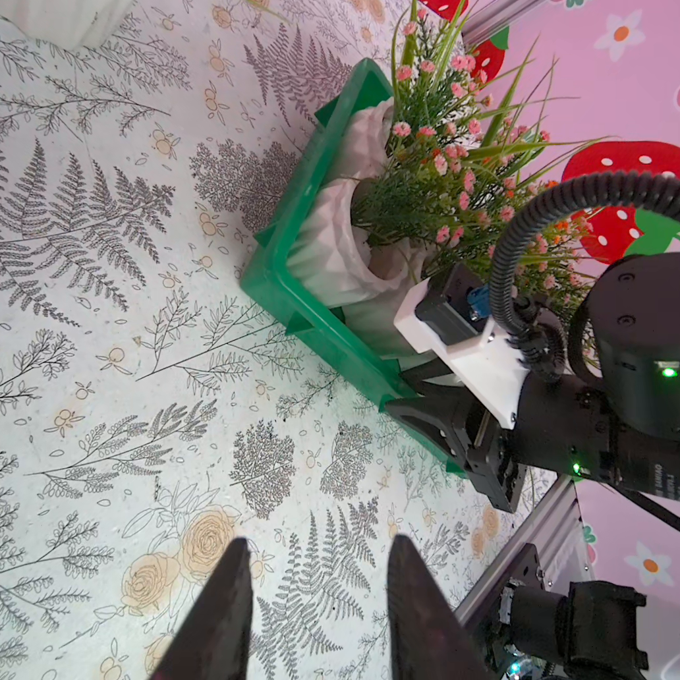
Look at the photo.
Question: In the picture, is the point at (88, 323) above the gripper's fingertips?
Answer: yes

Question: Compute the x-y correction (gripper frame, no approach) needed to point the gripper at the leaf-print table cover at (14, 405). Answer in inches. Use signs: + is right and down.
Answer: -6.2, 2.3

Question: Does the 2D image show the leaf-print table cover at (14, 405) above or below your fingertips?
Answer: above

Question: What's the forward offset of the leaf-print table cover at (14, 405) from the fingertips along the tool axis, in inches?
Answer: 4.5

